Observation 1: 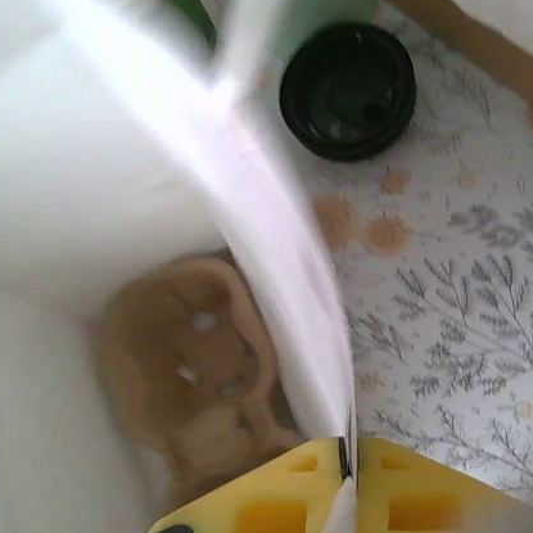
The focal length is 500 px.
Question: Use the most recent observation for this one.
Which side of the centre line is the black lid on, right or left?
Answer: right

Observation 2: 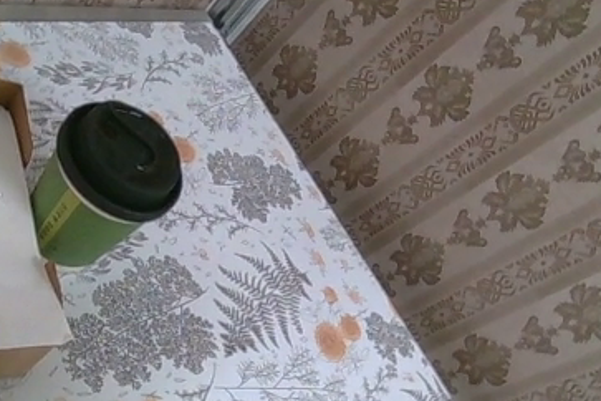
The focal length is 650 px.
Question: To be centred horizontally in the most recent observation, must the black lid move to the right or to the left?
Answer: right

